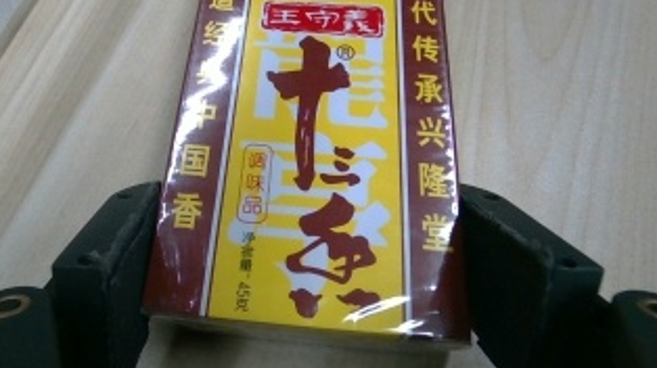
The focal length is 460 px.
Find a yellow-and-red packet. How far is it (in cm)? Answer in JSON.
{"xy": [308, 245], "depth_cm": 8.0}
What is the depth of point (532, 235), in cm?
7.1
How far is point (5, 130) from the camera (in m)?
0.12
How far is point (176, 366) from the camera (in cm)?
10.1
